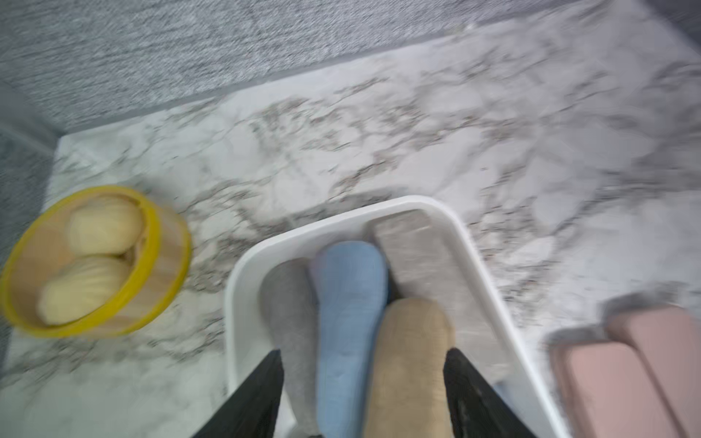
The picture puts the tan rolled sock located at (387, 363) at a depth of 17.9 centimetres.
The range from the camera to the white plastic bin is 24.0 centimetres.
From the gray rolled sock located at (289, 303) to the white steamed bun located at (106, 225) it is 23.0 centimetres.
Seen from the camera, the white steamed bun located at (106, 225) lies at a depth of 27.8 centimetres.
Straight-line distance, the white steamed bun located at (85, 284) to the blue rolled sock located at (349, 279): 27.2 centimetres.
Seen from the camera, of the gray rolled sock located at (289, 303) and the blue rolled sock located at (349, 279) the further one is the gray rolled sock.
